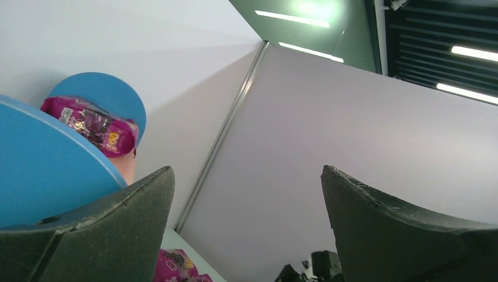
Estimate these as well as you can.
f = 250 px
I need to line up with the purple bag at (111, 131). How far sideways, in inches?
My estimate is 9.9 in left.
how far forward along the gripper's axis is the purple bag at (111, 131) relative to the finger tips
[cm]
22.7 cm more.
